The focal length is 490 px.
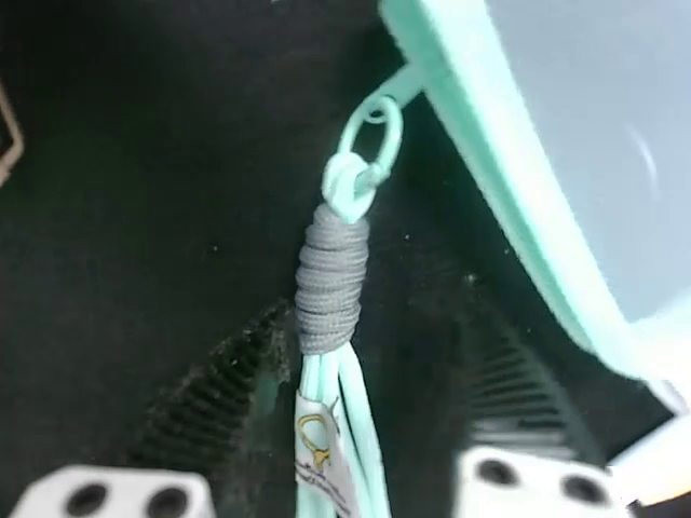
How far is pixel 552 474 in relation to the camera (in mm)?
76

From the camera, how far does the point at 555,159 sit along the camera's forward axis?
134 millimetres

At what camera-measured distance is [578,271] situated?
0.376 ft

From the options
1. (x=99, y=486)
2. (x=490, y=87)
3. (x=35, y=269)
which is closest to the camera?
(x=99, y=486)

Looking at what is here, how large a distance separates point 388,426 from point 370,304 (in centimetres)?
3.5

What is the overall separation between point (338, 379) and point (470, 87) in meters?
0.075

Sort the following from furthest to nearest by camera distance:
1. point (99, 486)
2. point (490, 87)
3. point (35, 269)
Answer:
point (35, 269)
point (490, 87)
point (99, 486)

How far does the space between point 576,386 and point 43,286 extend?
15.3 cm

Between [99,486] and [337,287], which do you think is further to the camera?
[337,287]

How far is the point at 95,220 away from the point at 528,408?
0.111m

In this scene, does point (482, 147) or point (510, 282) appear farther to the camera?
point (510, 282)

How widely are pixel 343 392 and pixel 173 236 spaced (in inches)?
2.37

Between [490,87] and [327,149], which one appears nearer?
[490,87]

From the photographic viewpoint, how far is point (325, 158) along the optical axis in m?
0.129

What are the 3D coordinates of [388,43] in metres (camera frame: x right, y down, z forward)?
(0.012, -0.053, 0.124)

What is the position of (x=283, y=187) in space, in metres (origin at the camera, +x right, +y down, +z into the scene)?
(-0.015, -0.017, 0.129)

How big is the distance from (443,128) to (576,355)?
7.8cm

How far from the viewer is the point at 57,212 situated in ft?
0.412

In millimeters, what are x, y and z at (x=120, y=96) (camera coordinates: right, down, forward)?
(-54, -39, 122)

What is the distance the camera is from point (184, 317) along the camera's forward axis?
13.4cm

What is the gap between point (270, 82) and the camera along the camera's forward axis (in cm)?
12.4

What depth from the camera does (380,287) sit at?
0.449ft

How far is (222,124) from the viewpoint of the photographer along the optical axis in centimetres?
12.5
